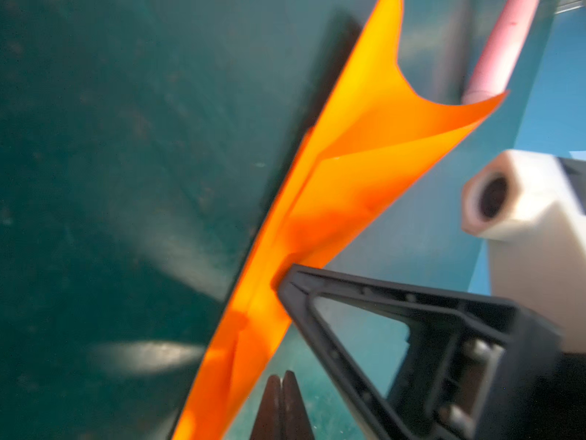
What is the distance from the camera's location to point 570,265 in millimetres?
89

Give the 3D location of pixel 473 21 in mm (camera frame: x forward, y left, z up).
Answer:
(201, -135, 139)

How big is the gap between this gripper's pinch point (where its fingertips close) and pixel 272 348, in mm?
12

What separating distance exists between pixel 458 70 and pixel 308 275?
0.20 metres

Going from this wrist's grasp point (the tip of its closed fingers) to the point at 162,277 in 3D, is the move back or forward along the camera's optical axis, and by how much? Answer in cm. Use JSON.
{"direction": "back", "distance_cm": 2.1}

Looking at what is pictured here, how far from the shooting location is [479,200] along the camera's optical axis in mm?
127

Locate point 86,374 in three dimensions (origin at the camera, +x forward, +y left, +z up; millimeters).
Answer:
(60, 55, -38)

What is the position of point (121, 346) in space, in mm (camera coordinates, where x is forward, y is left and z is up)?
(65, 48, -33)

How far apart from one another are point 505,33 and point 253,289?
0.834 feet

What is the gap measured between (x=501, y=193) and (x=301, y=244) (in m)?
0.09

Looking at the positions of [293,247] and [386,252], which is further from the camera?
[386,252]

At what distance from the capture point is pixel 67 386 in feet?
0.19

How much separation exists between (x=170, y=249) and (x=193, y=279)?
0.01 metres

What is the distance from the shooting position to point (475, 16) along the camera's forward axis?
202 mm

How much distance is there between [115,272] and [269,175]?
0.06 metres

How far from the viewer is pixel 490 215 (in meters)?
0.12

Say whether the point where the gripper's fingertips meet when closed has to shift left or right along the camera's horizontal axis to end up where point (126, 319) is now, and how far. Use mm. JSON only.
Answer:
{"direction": "left", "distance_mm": 41}

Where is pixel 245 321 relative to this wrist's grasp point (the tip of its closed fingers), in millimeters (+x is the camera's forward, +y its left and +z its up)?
(2, 13, 19)

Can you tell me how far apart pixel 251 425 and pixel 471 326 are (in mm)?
101

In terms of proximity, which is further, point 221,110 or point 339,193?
point 339,193

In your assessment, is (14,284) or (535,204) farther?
(535,204)

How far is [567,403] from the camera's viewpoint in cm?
7.2

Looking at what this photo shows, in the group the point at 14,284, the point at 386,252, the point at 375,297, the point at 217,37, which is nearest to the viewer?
the point at 14,284

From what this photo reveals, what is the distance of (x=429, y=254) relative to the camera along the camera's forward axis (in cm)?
25.1

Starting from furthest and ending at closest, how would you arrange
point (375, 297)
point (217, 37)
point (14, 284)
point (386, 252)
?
point (386, 252) → point (375, 297) → point (217, 37) → point (14, 284)

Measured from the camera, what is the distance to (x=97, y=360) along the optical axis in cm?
6.1

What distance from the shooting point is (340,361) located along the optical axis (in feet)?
0.28
